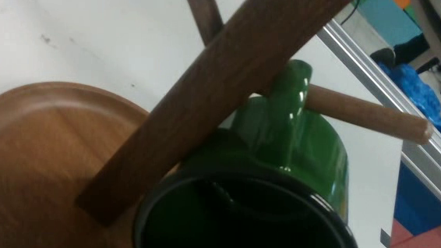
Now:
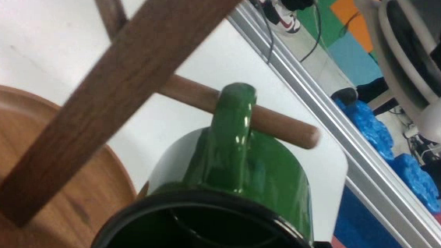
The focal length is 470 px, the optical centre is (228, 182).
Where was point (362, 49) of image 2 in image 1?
[396, 5]
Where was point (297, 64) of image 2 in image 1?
[340, 30]
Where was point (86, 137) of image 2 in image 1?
[178, 140]
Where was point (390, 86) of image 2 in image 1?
[432, 46]
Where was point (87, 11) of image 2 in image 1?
out of view
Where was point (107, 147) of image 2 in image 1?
hidden
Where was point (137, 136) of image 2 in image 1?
hidden
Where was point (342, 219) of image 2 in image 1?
hidden
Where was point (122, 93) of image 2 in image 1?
[218, 96]
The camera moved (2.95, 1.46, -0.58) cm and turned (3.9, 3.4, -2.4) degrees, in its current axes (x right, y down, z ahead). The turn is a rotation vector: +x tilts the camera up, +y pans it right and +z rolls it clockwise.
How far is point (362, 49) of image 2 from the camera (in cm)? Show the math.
In image 1: (396, 5)
Lens distortion: small
Corrected for the turn = (396, 5) rotated by (-3.9, -3.4, 2.4) degrees = (368, 50)
Disparity in x = 368 - 362 = 6 px, too small to triangulate
Depth by eye ≈ 250.0 cm
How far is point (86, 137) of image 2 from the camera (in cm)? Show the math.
In image 1: (178, 140)
Lens distortion: small
Corrected for the turn = (178, 140) rotated by (-3.9, -3.4, 2.4) degrees = (151, 169)
Disparity in x = 151 - 86 = 65 px
Pixels from centre = 151 - 228 = -77 px
Depth = (focal length · move right - pixels from centre · move ahead) / disparity = (470 · 2.95 - (-77) · (-0.58)) / 65 = (1386.5 - 44.66) / 65 = 1341.84 / 65 = 20.6 cm
